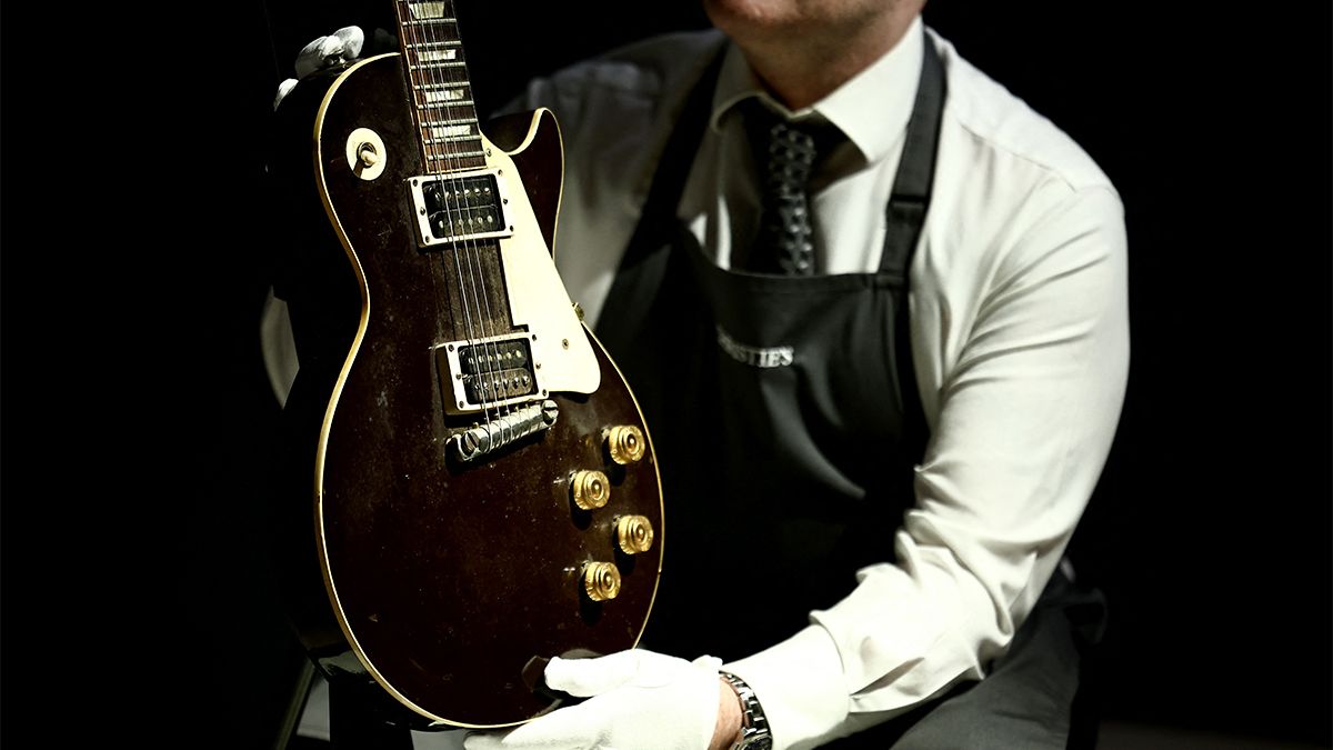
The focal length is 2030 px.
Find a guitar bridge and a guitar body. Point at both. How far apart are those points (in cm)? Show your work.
Guitar bridge: pixel (502, 430), depth ≈ 127.9 cm
Guitar body: pixel (406, 429), depth ≈ 124.7 cm
Offset across the image ≈ 5.7 cm
Depth offset = 127.9 − 124.7 = 3.2 cm
Straight-line distance = √(offset across the image² + depth offset²) = √(5.7² + 3.2²) = 6.5 cm
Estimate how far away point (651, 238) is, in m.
1.63
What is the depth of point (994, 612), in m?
1.44
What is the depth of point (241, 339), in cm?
164.0
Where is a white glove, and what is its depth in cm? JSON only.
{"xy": [622, 705], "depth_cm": 130.4}
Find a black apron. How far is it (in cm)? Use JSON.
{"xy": [772, 407], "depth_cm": 153.9}
